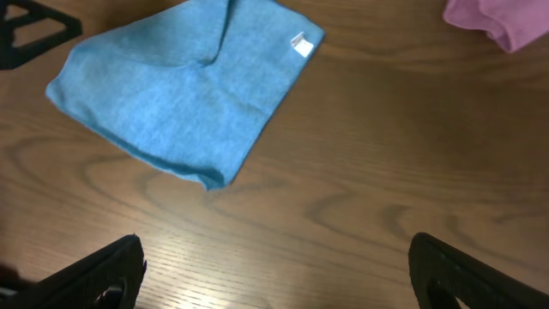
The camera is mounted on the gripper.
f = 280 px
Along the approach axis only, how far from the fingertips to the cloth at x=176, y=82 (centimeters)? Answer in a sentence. The fingertips would draw level with the cloth at x=176, y=82 after a forward move of 32.8 cm.
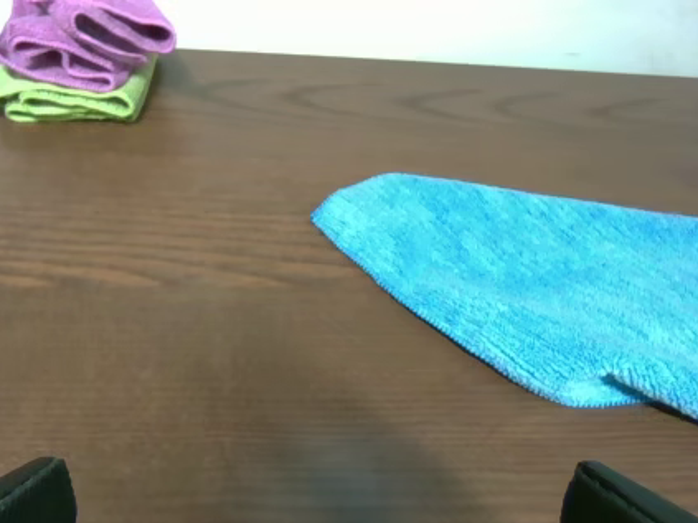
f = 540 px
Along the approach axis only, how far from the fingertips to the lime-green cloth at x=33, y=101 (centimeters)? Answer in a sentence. The fingertips would draw level with the lime-green cloth at x=33, y=101 after a forward move of 37.1 cm.
